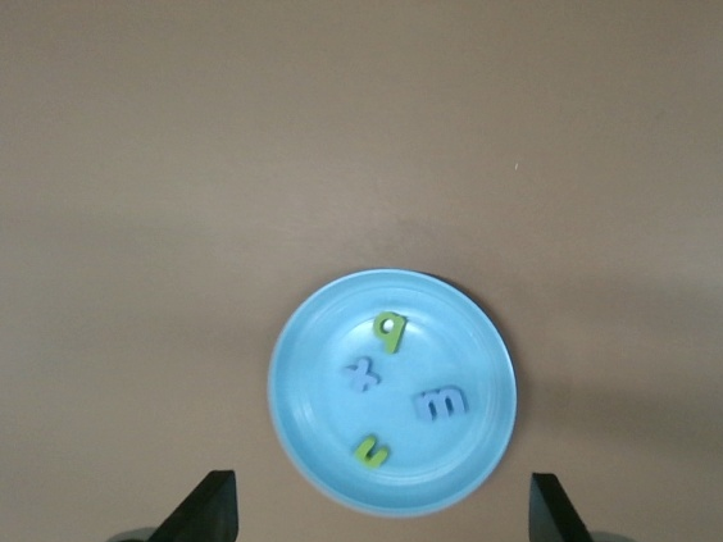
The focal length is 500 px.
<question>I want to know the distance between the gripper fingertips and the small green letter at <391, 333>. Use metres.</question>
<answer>0.247 m</answer>
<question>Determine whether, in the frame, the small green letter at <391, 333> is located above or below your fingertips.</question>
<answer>above</answer>
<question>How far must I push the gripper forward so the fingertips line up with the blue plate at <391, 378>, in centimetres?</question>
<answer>24.9 cm</answer>
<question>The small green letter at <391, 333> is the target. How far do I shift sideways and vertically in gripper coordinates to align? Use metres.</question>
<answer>0.009 m left, 0.024 m up</answer>
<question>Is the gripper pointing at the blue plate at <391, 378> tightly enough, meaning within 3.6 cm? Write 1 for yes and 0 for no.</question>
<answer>1</answer>
